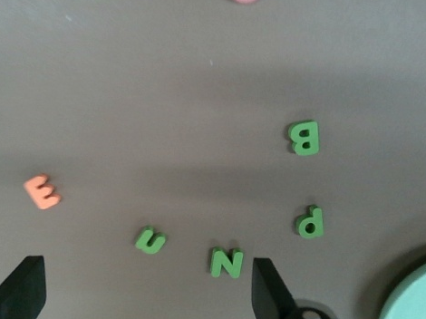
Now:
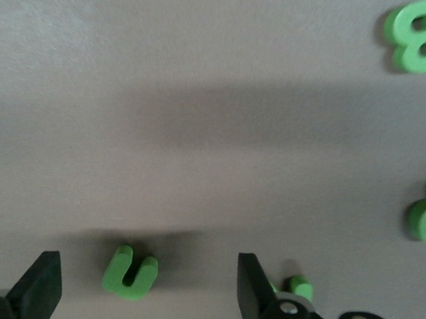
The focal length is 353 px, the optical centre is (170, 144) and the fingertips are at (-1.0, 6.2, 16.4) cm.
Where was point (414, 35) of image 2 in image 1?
[300, 138]
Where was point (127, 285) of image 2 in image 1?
[148, 246]
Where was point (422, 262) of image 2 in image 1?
[301, 245]
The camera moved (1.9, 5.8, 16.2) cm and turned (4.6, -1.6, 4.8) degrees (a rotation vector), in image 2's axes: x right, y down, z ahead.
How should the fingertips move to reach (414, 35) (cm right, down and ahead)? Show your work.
In image 1: (300, 138)
Lens distortion: small
Without the rotation = (300, 138) rotated by (-4.6, 1.6, -4.8) degrees = (312, 155)
Parallax in y = 155 − 35 = 120 px
Pixels from centre = 155 − 144 = 11 px
Depth = (focal length × move down − pixels from centre × move ahead) / parallax = (353 × 5.8 − 11 × 16.2) / 120 = (2047.4 − 178.2) / 120 = 1869.2 / 120 = 15.6 cm
Right of the camera = (x − centre x) × depth / focal length = (414 − 170) × 15.6 / 353 = 10.8 cm
Down from the camera = (y − centre y) × depth / focal length = (35 − 144) × 15.6 / 353 = -4.8 cm
Offset = (right, down, depth) − fingertips = (10.8, -4.8, 15.6) − (-1.0, 6.2, 16.4) = (11.8, -11.0, -0.8) cm
Between the fingers? no
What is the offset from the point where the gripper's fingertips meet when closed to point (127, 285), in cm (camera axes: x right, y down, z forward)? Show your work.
In image 1: (148, 246)
Lens distortion: small
Without the rotation = (148, 246) rotated by (-4.6, 1.6, -4.8) degrees = (167, 278)
Parallax in x = 167 − 127 = 40 px
Pixels from centre = 167 − 170 = -3 px
Depth = (focal length × move right − pixels from centre × move ahead) / parallax = (353 × 1.9 − (-3) × 16.2) / 40 = (670.7 − (-48.6)) / 40 = 719.3 / 40 = 18.0 cm
Right of the camera = (x − centre x) × depth / focal length = (127 − 170) × 18.0 / 353 = -2.2 cm
Down from the camera = (y − centre y) × depth / focal length = (285 − 144) × 18.0 / 353 = 7.2 cm
Offset = (right, down, depth) − fingertips = (-2.2, 7.2, 18.0) − (-1.0, 6.2, 16.4) = (-1.2, 1.0, 1.6) cm
Between the fingers? maybe
